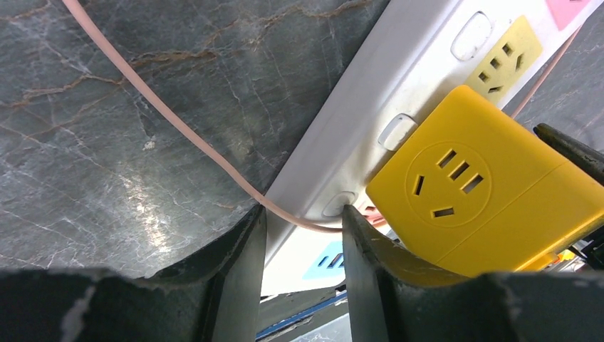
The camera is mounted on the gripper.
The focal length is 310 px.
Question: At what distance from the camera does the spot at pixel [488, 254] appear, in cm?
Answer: I'd estimate 9.8 centimeters.

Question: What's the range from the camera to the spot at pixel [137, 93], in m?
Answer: Depth: 0.100 meters.

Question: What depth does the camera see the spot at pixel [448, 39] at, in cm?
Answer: Close to 10.4 centimeters.

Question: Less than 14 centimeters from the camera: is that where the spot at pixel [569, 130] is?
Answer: no

